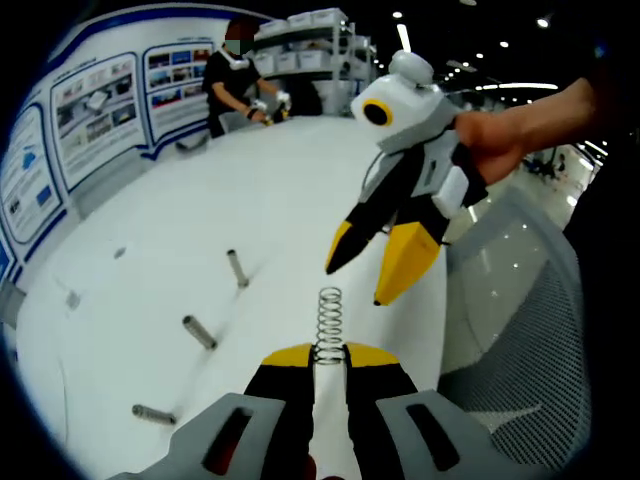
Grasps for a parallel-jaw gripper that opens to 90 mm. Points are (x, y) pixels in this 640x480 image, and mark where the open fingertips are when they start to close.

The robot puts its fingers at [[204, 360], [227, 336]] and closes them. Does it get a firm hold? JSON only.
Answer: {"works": false, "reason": "misses"}

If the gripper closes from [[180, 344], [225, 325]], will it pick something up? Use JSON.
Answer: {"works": true}

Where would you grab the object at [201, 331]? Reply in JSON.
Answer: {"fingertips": [[190, 345], [211, 322]]}

